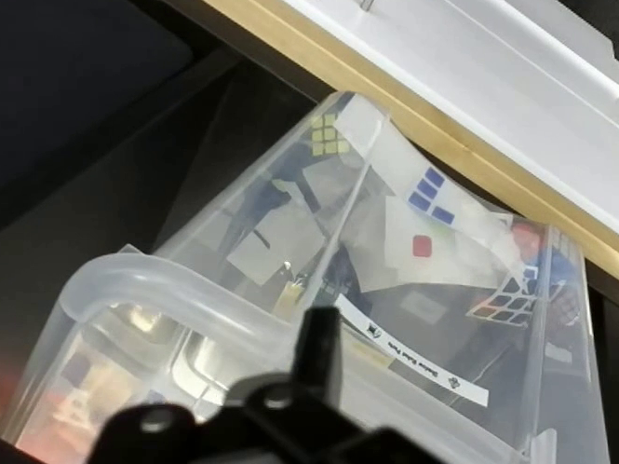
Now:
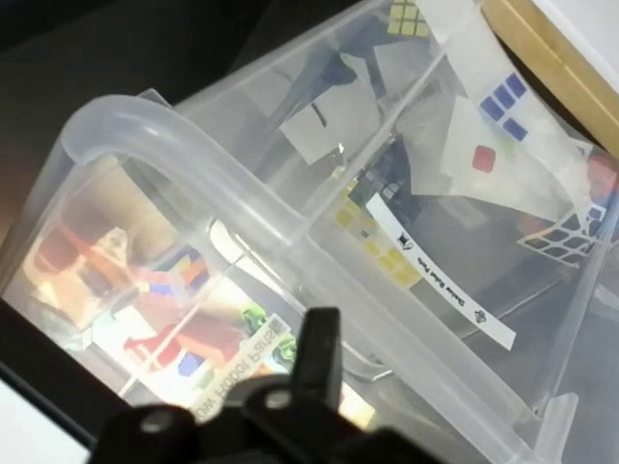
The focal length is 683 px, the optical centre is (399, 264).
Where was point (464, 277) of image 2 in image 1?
[432, 351]
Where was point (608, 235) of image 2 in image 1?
[545, 290]
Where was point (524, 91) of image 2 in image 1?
[443, 181]
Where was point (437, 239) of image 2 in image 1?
[399, 324]
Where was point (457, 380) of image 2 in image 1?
[450, 439]
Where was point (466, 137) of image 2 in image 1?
[402, 230]
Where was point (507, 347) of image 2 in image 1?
[484, 404]
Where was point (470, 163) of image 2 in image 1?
[410, 253]
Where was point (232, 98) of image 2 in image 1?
[200, 238]
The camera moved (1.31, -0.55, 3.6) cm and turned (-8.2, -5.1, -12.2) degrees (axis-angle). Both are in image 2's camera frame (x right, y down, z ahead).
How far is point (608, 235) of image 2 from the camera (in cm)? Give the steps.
Same point in image 1: (545, 290)
Lens distortion: small
Corrected for the turn = (545, 290) rotated by (8.2, 5.1, 12.2) degrees = (611, 230)
Disparity in y = 230 - 235 = -5 px, too small to triangulate
Estimated depth: about 42.2 cm
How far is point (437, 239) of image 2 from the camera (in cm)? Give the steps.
Same point in image 1: (399, 324)
Lens distortion: small
Corrected for the turn = (399, 324) rotated by (8.2, 5.1, 12.2) degrees = (457, 232)
Disparity in x = 457 - 437 = 20 px
Pixels from centre = 457 - 399 = 58 px
Depth = (focal length * move right - pixels from centre * move ahead) / disparity = (683 * 1.31 - 58 * 3.6) / 20 = (894.73 - 208.8) / 20 = 685.93 / 20 = 34.3 cm
